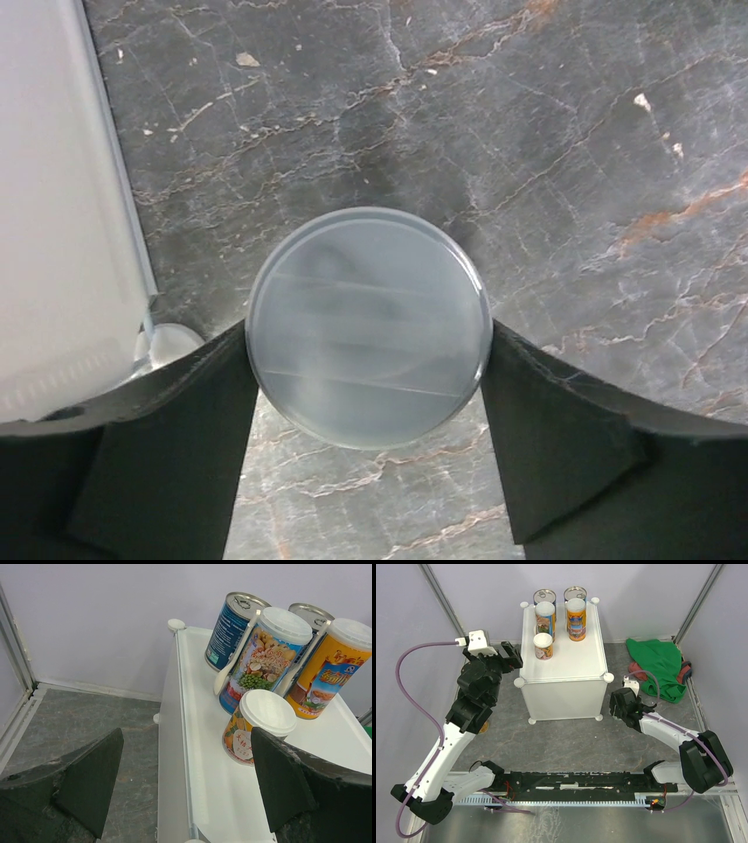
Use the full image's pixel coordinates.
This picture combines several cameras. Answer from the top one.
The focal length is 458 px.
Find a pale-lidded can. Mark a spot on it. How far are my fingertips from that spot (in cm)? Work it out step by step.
Where the fingertips would meet: at (367, 333), depth ≈ 14.9 cm
Pale-lidded can: at (368, 315), depth ≈ 12.4 cm
Ahead = object depth - fingertip depth = 12.4 - 14.9 = -2.5 cm
Right of the fingertips ≈ 0.0 cm
Down from the fingertips ≈ -0.8 cm
Distance = √(ahead² + right² + down²) = √((-2.5)² + 0.0² + (-0.8)²) = 2.6 cm
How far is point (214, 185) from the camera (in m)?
0.190
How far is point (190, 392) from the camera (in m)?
0.095
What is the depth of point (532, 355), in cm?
10.7
